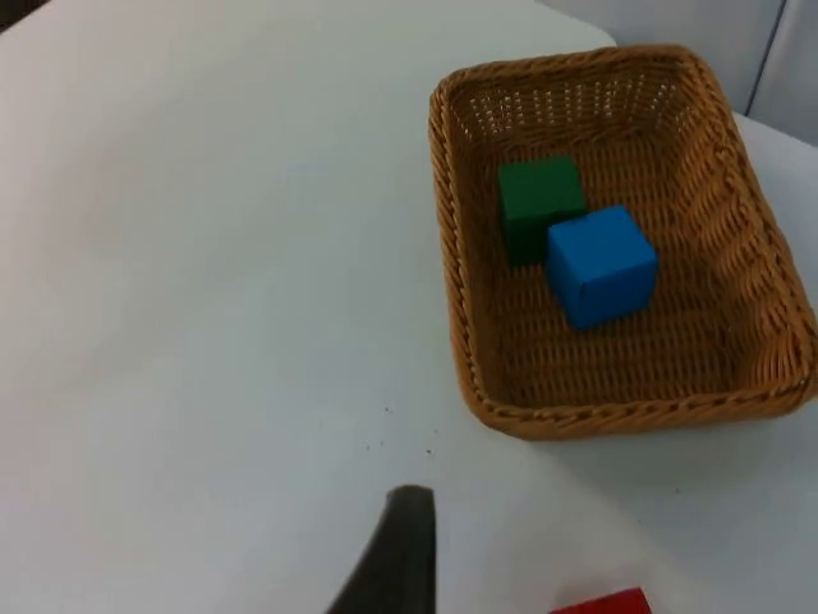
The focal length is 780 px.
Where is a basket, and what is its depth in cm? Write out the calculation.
Pixel: (455, 294)
Endpoints: (442, 261), (775, 223)
Apparent size = √((775 - 442)² + (261 - 223)²) = 335 px
Actual size ≈ 19.7 cm
Distance = focal length × actual size / apparent size = 780 × 19.7 / 335 = 45.9 cm
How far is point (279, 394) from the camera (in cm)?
51.4
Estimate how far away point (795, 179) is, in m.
0.563
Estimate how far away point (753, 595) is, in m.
0.418
